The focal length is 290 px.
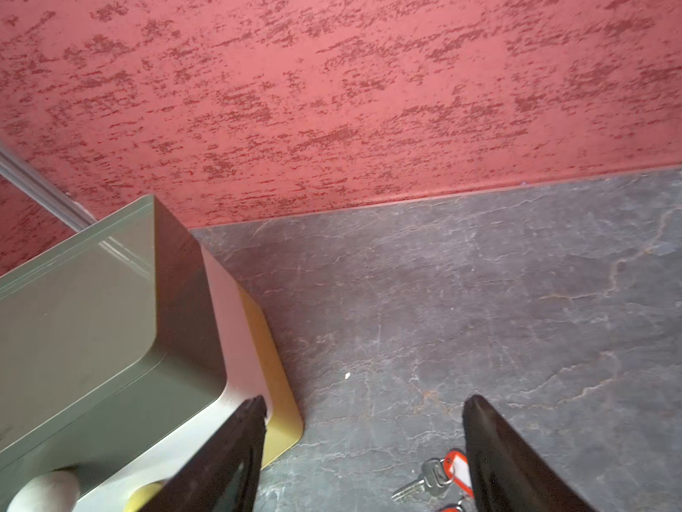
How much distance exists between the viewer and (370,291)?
0.411 metres

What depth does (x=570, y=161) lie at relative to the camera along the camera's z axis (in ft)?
1.386

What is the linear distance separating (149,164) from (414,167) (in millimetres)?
506

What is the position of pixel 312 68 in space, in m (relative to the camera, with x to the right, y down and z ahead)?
(-0.038, -0.240, 0.395)

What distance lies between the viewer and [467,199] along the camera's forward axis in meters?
0.456

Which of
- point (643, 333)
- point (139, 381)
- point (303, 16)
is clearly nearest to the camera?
point (139, 381)

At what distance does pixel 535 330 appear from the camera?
30.7cm

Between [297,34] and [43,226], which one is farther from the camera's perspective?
[43,226]

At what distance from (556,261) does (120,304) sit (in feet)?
1.478

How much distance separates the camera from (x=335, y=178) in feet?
1.720

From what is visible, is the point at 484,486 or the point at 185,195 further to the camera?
the point at 185,195

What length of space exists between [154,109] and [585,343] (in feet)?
2.201

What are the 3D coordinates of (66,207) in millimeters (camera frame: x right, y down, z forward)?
(-625, -104, 695)

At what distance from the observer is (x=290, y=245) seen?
52.5cm

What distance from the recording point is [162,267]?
0.765 feet

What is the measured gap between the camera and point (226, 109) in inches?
18.21

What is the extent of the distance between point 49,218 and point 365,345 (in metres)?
0.781
